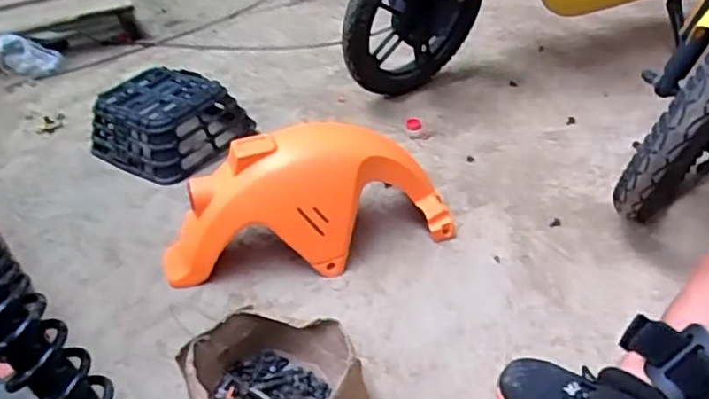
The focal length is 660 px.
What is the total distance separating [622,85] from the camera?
150.8cm

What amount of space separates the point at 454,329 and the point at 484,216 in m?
0.275

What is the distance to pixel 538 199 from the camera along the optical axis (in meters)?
1.155

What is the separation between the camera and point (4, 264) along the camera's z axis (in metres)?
0.382

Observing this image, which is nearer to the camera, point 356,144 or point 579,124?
point 356,144

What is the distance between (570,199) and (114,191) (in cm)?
86.4

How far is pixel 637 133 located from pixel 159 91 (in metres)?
0.985

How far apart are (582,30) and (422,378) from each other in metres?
1.296

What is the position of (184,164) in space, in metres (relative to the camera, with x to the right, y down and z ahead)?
(-0.341, -0.070, 1.326)

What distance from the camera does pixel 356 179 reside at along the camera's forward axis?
101.7cm

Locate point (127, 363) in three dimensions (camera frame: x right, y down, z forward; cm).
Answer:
(-31.5, 22.6, 91.3)

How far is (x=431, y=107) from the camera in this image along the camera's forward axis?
4.779 ft

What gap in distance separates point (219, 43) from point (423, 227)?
3.732ft

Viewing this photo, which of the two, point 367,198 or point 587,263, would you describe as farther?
point 367,198

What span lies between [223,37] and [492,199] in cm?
118.1

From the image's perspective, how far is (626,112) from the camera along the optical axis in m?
1.382

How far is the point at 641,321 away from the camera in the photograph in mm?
350

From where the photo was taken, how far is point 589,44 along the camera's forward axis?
1731 mm

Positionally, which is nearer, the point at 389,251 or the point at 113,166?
the point at 389,251

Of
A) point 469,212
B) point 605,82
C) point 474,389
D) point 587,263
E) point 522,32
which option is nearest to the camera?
point 474,389

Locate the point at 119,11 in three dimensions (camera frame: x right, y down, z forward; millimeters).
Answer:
(-747, -596, 2099)

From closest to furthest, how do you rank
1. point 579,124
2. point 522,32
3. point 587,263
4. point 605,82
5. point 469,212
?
point 587,263 < point 469,212 < point 579,124 < point 605,82 < point 522,32

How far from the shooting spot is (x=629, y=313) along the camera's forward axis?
90.4cm
